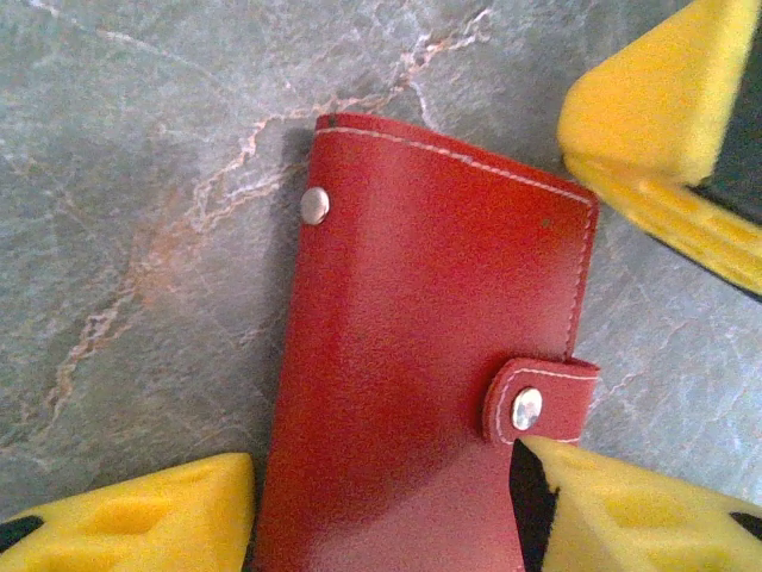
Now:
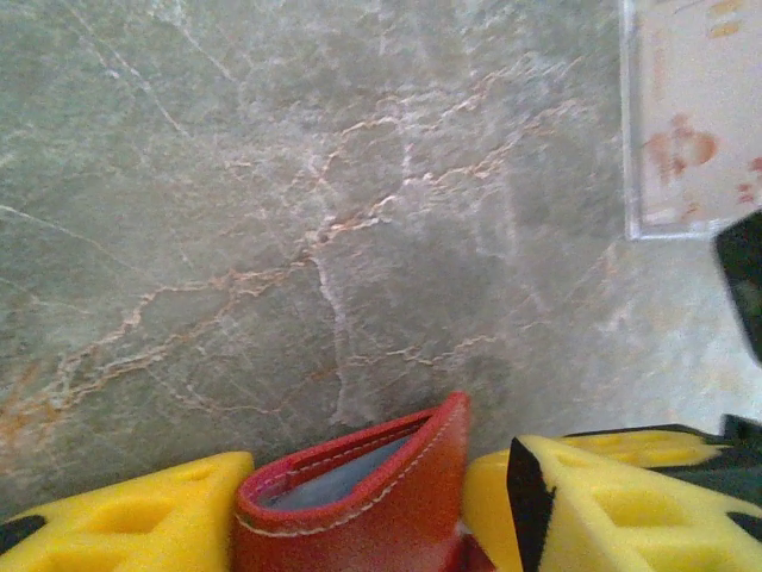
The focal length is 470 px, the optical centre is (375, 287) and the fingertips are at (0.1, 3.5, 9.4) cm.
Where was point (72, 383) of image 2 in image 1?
[206, 208]
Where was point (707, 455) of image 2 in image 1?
out of view
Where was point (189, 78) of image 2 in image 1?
out of view
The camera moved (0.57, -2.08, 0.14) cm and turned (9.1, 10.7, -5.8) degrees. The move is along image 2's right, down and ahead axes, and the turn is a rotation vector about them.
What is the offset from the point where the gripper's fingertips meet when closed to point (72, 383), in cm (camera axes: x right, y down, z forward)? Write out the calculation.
Match in image 1: (206, 208)
Lens distortion: small
Corrected for the turn = (206, 208) rotated by (-9.1, -10.7, 5.8) degrees = (109, 257)
Disparity in y = 257 − 383 = -126 px
Pixels from centre = 257 − 287 = -30 px
Depth = (focal length × move down − pixels from centre × move ahead) ÷ disparity = (470 × (-2.08) − (-30) × 0.14) ÷ (-126) = (-977.6 − (-4.2)) ÷ (-126) = -973.4 ÷ (-126) = 7.7 cm
Right of the camera = (x − centre x) × depth ÷ focal length = (72 − 375) × 7.7 ÷ 470 = -5.0 cm
Down from the camera = (y − centre y) × depth ÷ focal length = (383 − 287) × 7.7 ÷ 470 = 1.6 cm
Offset = (right, down, depth) − fingertips = (-5.0, 1.6, 7.7) − (0.1, 3.5, 9.4) = (-5.1, -1.9, -1.7) cm
Would the fingertips close on that exact spot? no
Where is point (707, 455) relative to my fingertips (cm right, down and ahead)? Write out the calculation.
Match in image 1: out of view, so can't triangulate
Estimated depth ≈ 11.3 cm
Right of the camera = (x − centre x) × depth ÷ focal length = (707 − 375) × 11.3 ÷ 470 = 8.0 cm
Down from the camera = (y − centre y) × depth ÷ focal length = (455 − 287) × 11.3 ÷ 470 = 4.0 cm
Offset = (right, down, depth) − fingertips = (8.0, 4.0, 11.3) − (0.1, 3.5, 9.4) = (7.9, 0.5, 1.9) cm
Would the fingertips close on that exact spot? no
